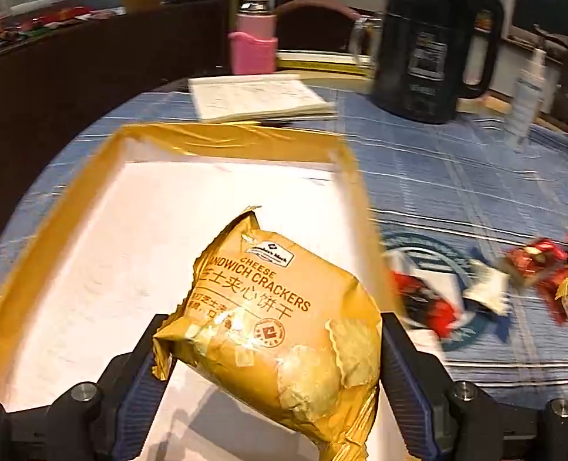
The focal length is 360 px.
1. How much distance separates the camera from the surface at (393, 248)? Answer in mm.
Approximately 291 millimetres.
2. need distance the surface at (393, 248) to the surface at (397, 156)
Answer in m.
Approximately 0.173 metres.
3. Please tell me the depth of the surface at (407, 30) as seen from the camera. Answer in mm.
Approximately 455 millimetres.
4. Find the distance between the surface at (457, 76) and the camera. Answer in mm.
Approximately 485 millimetres.
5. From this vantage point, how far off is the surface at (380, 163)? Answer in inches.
Approximately 15.8 inches.
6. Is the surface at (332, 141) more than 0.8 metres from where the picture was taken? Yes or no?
No.
